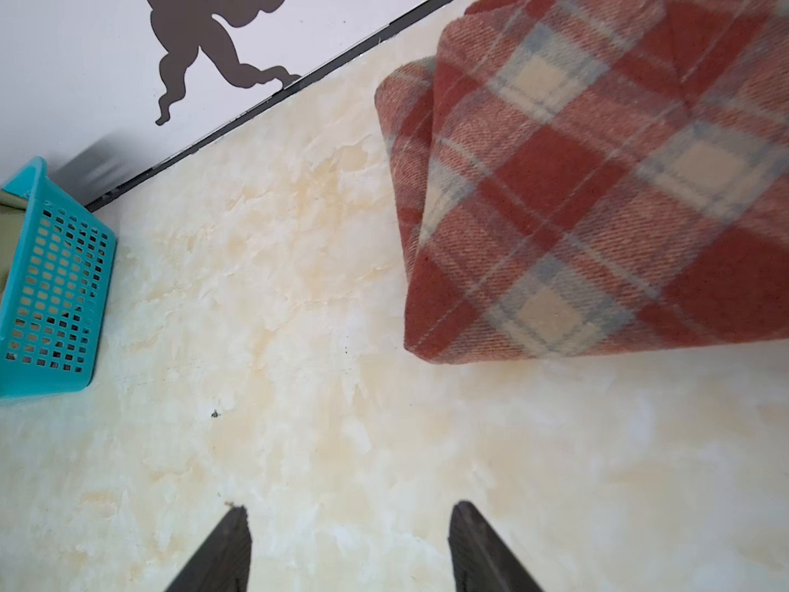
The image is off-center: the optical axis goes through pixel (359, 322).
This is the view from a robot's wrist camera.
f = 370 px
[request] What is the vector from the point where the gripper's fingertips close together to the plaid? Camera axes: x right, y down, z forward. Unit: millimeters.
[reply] [138, -120, 80]
